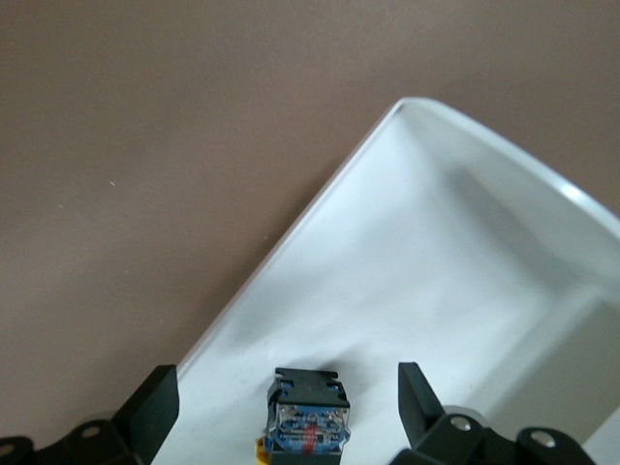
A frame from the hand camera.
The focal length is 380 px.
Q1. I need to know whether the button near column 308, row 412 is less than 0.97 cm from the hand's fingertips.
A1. No

